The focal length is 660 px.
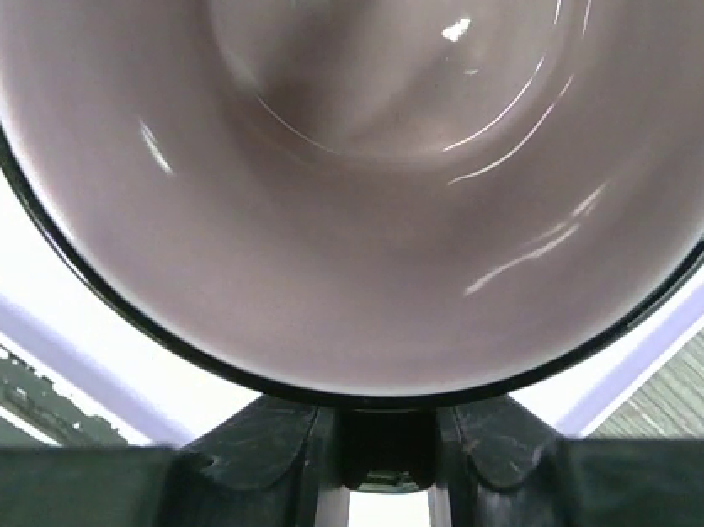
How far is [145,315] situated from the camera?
3.47 inches

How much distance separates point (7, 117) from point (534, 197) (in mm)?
83

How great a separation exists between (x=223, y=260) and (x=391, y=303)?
28 millimetres

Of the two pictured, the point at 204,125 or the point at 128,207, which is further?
the point at 204,125

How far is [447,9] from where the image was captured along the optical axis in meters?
0.14

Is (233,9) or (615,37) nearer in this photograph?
(615,37)

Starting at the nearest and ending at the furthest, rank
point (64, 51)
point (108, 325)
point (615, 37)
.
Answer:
point (64, 51) < point (615, 37) < point (108, 325)

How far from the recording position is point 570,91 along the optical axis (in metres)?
0.13

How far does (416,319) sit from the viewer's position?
4.02 inches

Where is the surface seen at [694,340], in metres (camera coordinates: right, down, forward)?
(0.127, 0.029, 0.236)

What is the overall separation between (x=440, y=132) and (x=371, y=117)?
0.02 m

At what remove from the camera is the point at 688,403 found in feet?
0.80

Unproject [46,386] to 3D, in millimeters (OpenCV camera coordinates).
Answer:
(-99, 40, 222)

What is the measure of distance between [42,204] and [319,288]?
42 mm

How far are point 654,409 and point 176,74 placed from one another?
209mm

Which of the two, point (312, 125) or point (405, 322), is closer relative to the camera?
point (405, 322)

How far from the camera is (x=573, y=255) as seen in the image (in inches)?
3.91

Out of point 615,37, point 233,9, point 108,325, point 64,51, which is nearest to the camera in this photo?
point 64,51

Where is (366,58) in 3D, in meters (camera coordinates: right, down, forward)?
(0.003, -0.045, 0.146)

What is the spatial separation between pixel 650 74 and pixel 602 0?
1.16 inches

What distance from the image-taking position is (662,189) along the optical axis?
0.302 feet

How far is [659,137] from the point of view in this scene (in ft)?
0.32

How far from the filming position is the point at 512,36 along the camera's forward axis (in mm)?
143
